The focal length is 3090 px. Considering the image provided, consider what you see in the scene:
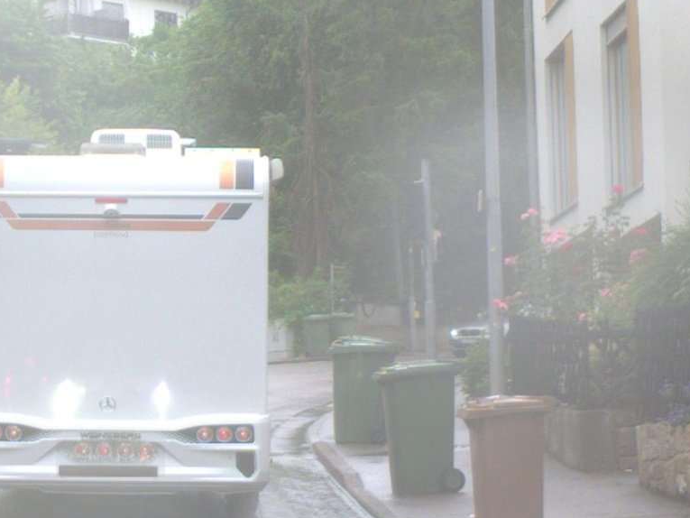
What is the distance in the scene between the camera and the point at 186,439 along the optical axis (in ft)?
68.6

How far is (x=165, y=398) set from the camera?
21.0 m

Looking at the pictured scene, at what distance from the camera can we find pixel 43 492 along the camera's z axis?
68.3 ft

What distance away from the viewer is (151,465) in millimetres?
20942

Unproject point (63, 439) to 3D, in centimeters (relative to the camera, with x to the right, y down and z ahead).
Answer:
(-190, 122, 2086)

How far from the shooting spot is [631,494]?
2329 cm

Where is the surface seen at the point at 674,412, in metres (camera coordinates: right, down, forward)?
(2.41, 1.12, 22.83)

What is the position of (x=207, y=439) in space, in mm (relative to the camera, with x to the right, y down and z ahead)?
(-934, 1212, 20901)

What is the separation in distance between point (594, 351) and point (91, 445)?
7.25 metres

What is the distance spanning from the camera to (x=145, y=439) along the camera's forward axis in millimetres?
20863

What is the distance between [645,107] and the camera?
39752 mm

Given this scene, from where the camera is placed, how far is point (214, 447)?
20.9 m

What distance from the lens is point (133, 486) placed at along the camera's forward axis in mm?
20853
